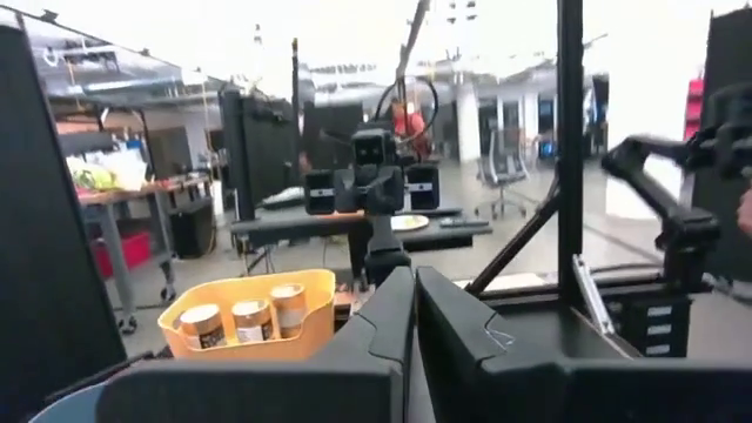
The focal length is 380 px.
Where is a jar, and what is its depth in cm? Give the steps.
Position in the image: (252, 311)
Edges: (250, 301), (254, 341)
Apparent size = sqrt((254 - 250)**2 + (341 - 301)**2) = 40 px
Actual size ~ 6.5 cm
Distance from the camera = focal length * actual size / apparent size = 380 * 6.5 / 40 = 61.8 cm
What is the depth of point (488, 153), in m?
4.78
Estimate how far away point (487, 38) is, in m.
4.39
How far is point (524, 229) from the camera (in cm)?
75.6
